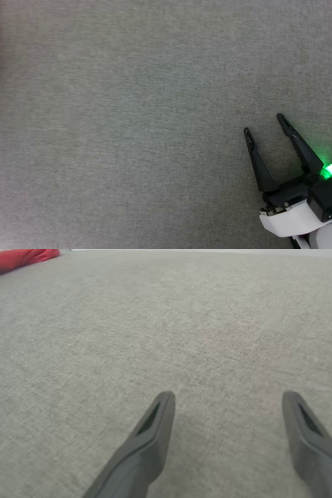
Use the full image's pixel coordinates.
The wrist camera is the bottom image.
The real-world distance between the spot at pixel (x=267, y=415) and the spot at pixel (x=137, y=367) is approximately 7.5 centimetres.
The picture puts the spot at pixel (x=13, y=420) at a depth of 14.1 centimetres.
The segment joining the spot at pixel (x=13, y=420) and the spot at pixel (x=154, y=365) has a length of 7.0 centimetres.
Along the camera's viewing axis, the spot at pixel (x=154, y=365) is 14.6 centimetres out.
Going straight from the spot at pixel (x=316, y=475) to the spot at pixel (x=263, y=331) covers 9.6 centimetres.
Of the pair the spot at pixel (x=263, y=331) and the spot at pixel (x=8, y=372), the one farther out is the spot at pixel (x=8, y=372).
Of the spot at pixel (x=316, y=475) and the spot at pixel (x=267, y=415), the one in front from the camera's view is the spot at pixel (x=316, y=475).
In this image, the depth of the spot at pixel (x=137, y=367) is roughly 14.8 centimetres.
